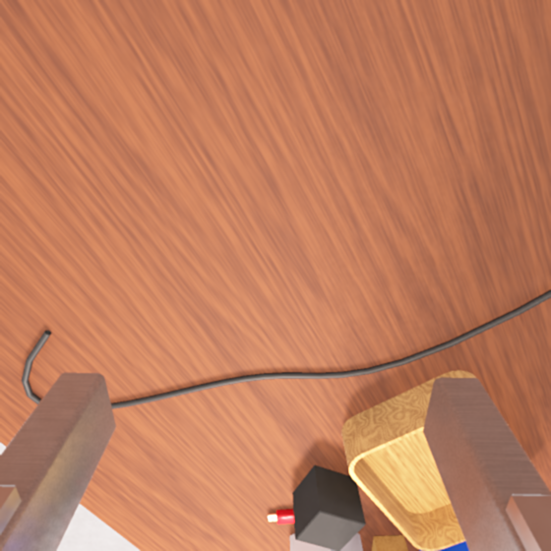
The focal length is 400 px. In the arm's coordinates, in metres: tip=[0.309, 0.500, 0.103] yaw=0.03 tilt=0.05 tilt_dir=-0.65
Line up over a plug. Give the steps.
Plug: pixel (282, 517)
Spot straight below the gripper: (267, 251)
Offset right in the image ≈ 0.009 m
Offset up in the image ≈ -0.225 m
Image right, in the arm's axes = (cos(yaw), sin(yaw)) = (cos(0.03), sin(0.03)) = (1.000, 0.030)
Image up, in the arm's axes = (-sin(yaw), cos(yaw)) = (-0.030, 1.000)
Move = offset right · image right + offset up · image up = 0.009 · (1.000, 0.030) + (-0.225) · (-0.030, 1.000) = (0.016, -0.225) m
Target = tip + move = (0.309, 0.500) + (0.016, -0.225) = (0.325, 0.275) m
Length of the move = √(0.016² + (-0.225)²) = 0.226 m
Lined up already (within 0.02 m)? 0.226 ≥ 0.02, so no
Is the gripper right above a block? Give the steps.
Block: pixel (327, 509)
Spot straight below the gripper: (267, 251)
Offset right in the image ≈ 0.038 m
Offset up in the image ≈ -0.174 m
Image right, in the arm's axes = (cos(yaw), sin(yaw)) = (cos(0.03), sin(0.03)) = (1.000, 0.030)
Image up, in the arm's axes = (-sin(yaw), cos(yaw)) = (-0.030, 1.000)
Move = offset right · image right + offset up · image up = 0.038 · (1.000, 0.030) + (-0.174) · (-0.030, 1.000) = (0.043, -0.173) m
Target = tip + move = (0.309, 0.500) + (0.043, -0.173) = (0.352, 0.327) m
Length of the move = √(0.043² + (-0.173)²) = 0.178 m
Lined up (within 0.02 m)? 0.178 ≥ 0.02, so no
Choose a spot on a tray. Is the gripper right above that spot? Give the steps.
Tray: pixel (402, 467)
Spot straight below the gripper: (267, 251)
Offset right in the image ≈ 0.098 m
Offset up in the image ≈ -0.174 m
Image right, in the arm's axes = (cos(yaw), sin(yaw)) = (cos(0.03), sin(0.03)) = (1.000, 0.030)
Image up, in the arm's axes = (-sin(yaw), cos(yaw)) = (-0.030, 1.000)
Move = offset right · image right + offset up · image up = 0.098 · (1.000, 0.030) + (-0.174) · (-0.030, 1.000) = (0.103, -0.171) m
Target = tip + move = (0.309, 0.500) + (0.103, -0.171) = (0.412, 0.329) m
Length of the move = √(0.103² + (-0.171)²) = 0.200 m
Lined up (within 0.02 m)? 0.200 ≥ 0.02, so no
